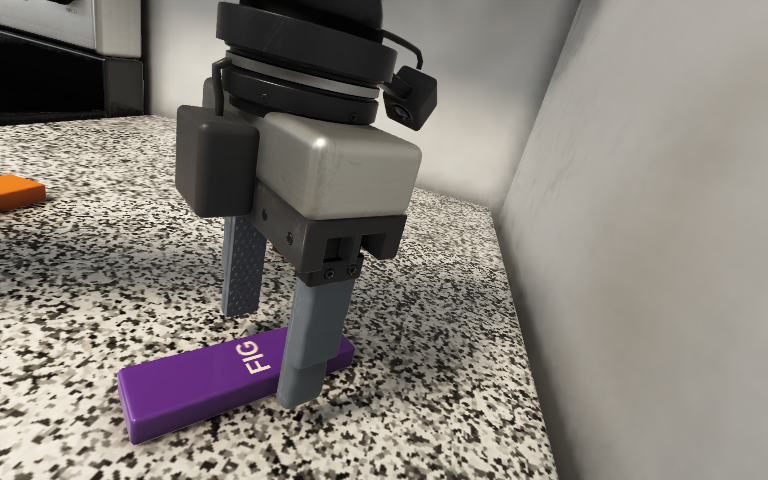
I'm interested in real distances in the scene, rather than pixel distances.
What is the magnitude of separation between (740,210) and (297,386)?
205 millimetres

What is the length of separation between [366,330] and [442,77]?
1.629 feet

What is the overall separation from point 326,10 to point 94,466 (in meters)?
0.20

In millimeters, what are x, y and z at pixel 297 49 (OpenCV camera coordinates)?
(-28, -62, 126)

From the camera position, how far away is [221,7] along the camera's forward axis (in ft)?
0.44

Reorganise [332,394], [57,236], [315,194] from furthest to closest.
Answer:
[57,236], [332,394], [315,194]

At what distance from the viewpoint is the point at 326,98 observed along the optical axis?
0.14 meters

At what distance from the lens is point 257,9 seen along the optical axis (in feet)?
0.41

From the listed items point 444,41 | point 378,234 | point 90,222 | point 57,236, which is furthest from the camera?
point 444,41

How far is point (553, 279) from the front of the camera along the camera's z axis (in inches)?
13.46

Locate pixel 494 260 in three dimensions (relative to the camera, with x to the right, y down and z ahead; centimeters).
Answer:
(13.4, 2.5, 47.1)

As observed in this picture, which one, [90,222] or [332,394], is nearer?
[332,394]

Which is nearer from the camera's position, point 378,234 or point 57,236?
point 378,234

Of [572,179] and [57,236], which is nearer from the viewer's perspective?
[57,236]

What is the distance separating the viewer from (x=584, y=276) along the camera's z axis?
0.28 meters

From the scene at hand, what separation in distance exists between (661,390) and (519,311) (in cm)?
23.4

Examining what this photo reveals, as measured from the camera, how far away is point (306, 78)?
5.25 inches

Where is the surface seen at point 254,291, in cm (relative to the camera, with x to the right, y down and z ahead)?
(-7.9, 3.1, 23.6)

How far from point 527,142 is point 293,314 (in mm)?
555

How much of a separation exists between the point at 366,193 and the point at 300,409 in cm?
13.6

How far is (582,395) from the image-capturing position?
240 mm

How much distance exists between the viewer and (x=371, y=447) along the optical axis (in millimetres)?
199

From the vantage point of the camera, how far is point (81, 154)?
46.9 cm
